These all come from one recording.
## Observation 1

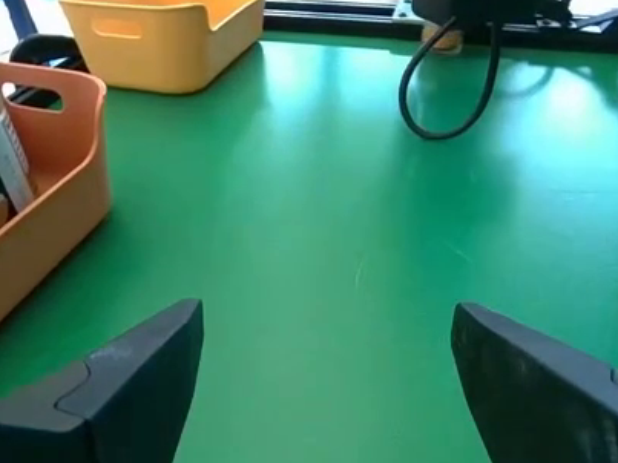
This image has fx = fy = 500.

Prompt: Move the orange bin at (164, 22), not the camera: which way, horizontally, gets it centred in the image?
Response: right

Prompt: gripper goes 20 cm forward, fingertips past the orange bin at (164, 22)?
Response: no

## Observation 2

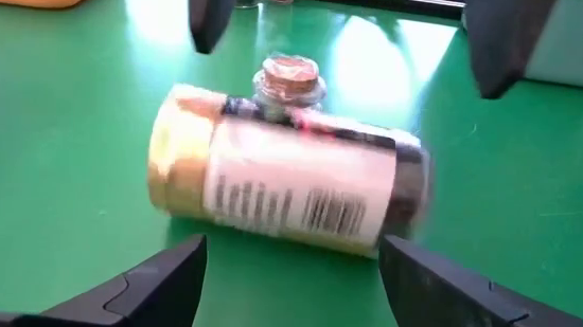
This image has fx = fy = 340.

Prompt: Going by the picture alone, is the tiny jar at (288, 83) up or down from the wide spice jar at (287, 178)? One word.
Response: up

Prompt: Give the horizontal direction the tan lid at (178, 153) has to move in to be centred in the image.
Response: right

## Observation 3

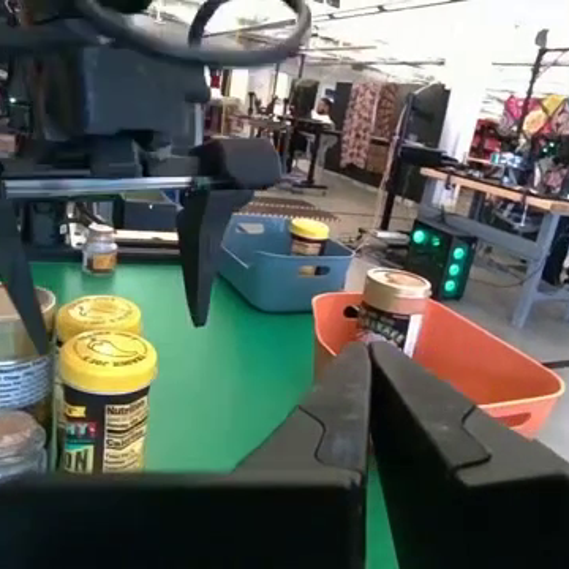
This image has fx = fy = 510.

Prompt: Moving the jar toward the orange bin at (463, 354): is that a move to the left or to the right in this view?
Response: right

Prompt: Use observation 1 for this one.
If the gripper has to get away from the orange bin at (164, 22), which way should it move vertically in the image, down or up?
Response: down

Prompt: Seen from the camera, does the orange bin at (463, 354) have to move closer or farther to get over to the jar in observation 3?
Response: closer

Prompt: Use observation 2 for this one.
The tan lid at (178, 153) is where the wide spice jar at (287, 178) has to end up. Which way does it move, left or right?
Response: left

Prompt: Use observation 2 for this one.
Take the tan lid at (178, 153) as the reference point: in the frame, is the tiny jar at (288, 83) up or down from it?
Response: up

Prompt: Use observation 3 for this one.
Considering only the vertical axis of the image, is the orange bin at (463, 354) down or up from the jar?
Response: up

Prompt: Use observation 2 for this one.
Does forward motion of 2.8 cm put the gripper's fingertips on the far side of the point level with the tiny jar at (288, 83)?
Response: no

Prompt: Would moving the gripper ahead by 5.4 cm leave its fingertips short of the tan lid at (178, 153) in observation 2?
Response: no

